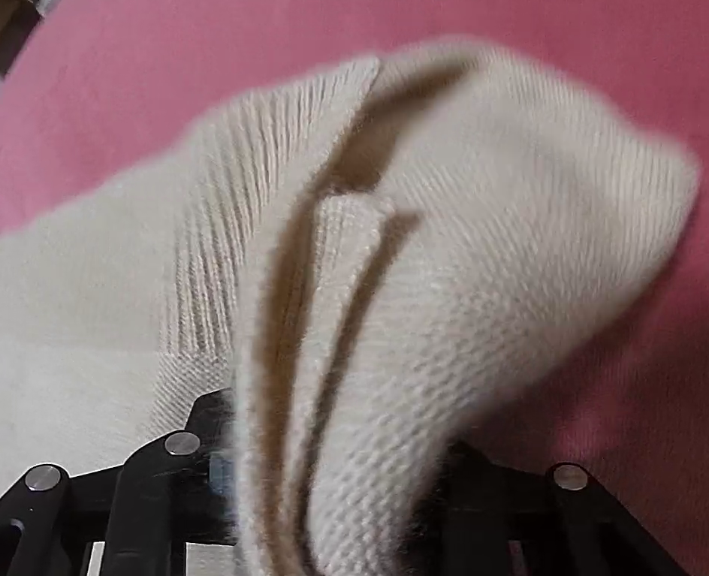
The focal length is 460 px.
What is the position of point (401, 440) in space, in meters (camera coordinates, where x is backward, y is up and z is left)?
(-0.080, -0.027, -0.009)

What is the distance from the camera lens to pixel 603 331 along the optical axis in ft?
0.372

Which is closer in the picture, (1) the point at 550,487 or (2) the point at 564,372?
(1) the point at 550,487

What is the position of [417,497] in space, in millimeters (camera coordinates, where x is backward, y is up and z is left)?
(-75, -37, -11)

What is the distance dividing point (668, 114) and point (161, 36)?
1.209ft

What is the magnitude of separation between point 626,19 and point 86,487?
215 mm

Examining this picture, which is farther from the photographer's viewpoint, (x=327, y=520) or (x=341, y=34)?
(x=341, y=34)

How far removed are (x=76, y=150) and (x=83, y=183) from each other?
6.3cm

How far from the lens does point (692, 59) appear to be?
116mm

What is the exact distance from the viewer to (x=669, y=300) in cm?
10.6

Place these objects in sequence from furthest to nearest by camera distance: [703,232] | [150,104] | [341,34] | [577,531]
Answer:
[150,104], [341,34], [703,232], [577,531]

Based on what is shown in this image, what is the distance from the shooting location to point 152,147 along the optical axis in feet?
0.834

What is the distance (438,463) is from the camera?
0.259 ft

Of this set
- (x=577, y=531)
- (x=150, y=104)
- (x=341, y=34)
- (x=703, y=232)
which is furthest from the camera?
(x=150, y=104)

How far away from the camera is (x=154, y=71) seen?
30.0cm

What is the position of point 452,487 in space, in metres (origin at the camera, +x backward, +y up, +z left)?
(-0.074, -0.035, -0.017)

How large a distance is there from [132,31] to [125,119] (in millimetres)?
168

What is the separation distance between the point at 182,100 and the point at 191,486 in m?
0.249

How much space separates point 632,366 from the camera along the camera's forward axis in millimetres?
106

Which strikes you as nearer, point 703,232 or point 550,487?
point 550,487

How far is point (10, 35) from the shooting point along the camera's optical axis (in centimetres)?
145.3

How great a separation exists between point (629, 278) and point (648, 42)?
0.092m

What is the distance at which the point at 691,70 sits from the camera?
0.380 ft
